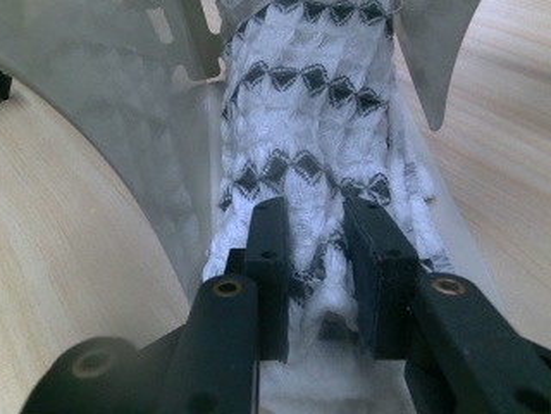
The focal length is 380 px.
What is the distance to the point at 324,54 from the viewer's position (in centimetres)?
10.4

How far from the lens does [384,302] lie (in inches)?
2.80

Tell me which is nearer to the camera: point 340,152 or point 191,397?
point 191,397

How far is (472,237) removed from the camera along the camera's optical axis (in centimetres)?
12.0

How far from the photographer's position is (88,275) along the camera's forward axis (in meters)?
0.13

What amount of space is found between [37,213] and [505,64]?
21.1cm

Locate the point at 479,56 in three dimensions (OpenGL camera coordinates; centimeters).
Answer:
(9.4, 7.0, -17.0)

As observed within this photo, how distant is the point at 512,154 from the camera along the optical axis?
0.447 ft

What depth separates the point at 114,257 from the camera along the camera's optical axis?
136 millimetres

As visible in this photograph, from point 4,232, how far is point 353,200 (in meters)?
0.14

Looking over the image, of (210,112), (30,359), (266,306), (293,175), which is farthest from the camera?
(210,112)

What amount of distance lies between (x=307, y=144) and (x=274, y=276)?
0.133ft

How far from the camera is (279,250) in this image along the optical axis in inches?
2.88

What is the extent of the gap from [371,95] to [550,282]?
0.08 m

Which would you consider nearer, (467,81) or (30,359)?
(30,359)

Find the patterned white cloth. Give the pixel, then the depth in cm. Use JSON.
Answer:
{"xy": [309, 130], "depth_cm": 9.9}

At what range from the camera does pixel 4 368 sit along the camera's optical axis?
4.67 inches

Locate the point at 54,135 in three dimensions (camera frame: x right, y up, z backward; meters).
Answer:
(-0.107, 0.035, -0.181)
